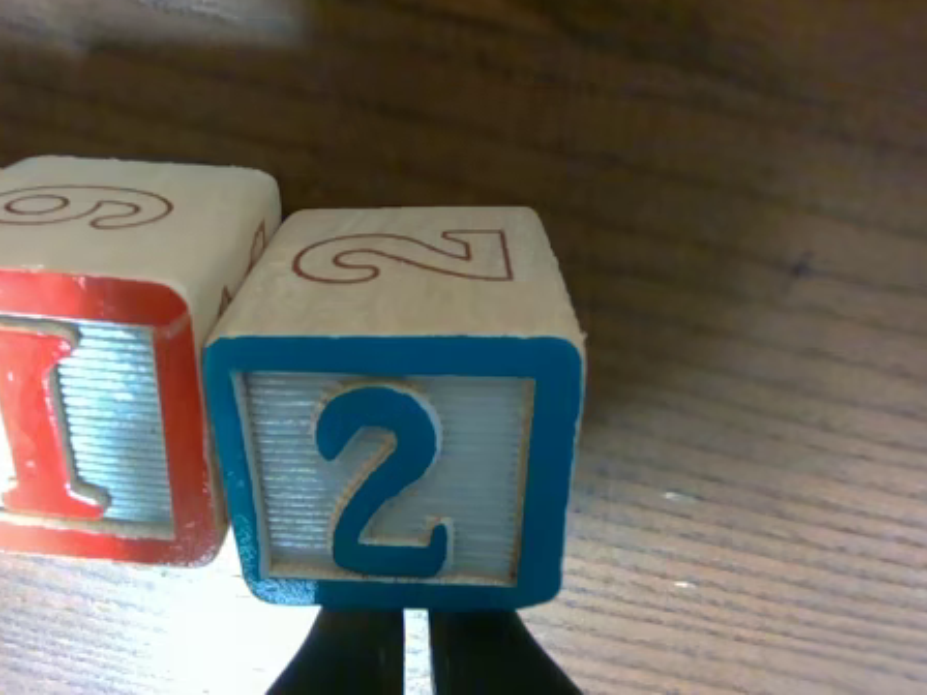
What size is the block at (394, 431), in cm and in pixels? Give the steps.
Actual size ≈ 4.1 cm
Opposite edges: (394, 209), (394, 607)
Size in pixels = 607 − 209 = 398 px
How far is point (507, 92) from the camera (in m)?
0.07
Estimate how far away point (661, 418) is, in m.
0.09
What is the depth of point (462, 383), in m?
0.05
